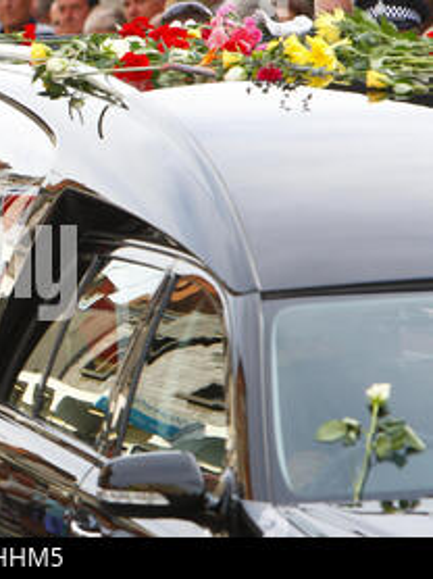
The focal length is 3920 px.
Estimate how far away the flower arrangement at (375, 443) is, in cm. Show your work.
Edge pixels: (374, 383), (411, 507)
Physical size ≈ 25.6 cm
Size in pixels = √((411 - 374)² + (507 - 383)²) = 129 px
Depth = focal length × physical size / size in pixels = 3920 × 25.6 / 129 = 777.9 cm
